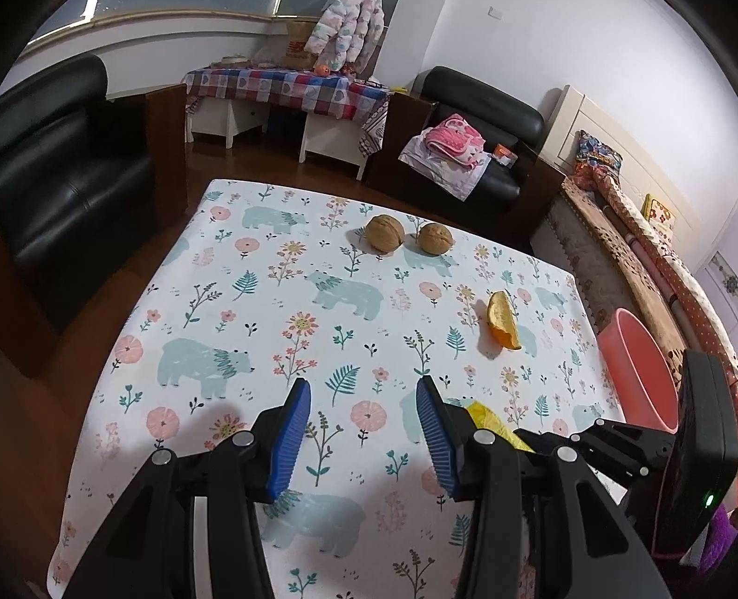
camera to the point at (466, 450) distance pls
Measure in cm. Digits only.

7.2

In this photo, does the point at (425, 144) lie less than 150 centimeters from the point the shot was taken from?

Yes

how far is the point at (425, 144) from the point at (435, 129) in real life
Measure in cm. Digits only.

16.6

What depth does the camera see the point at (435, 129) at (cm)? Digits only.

121.1

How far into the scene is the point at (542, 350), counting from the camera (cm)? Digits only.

26.0

